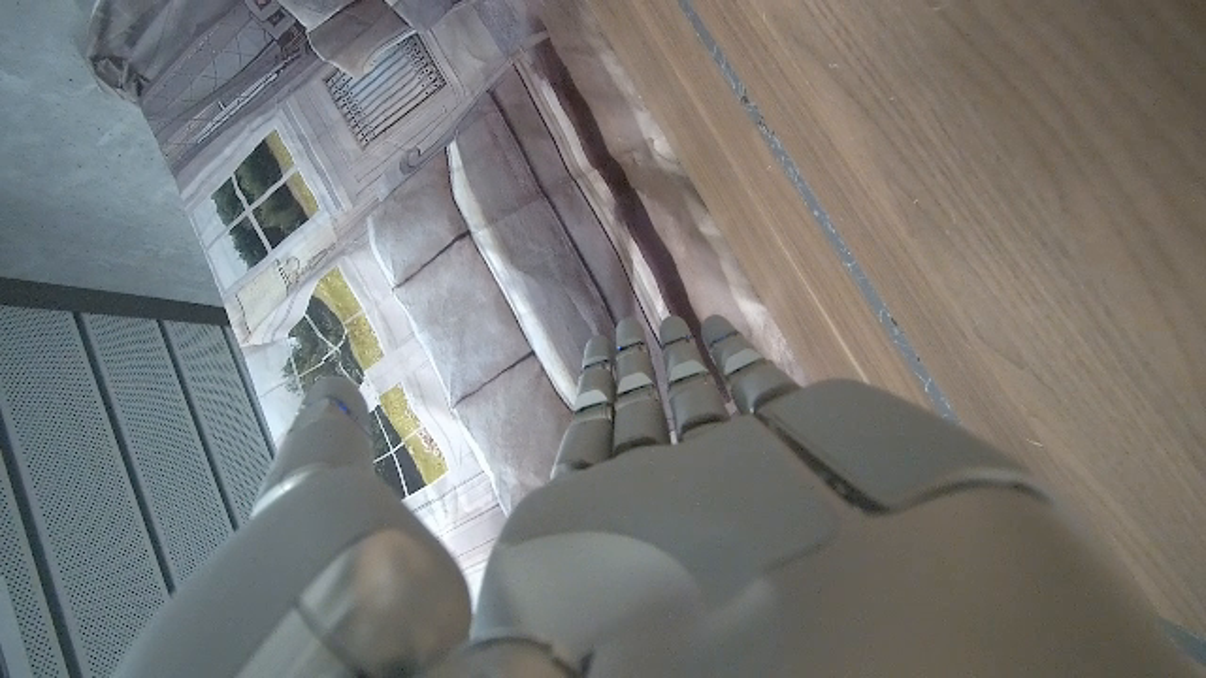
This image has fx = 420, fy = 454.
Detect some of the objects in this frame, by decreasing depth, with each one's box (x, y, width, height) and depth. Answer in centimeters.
1. grey perforated metal panel: [164, 322, 105, 202]; 138.9 cm
2. grey perforated metal panel: [83, 315, 149, 271]; 117.8 cm

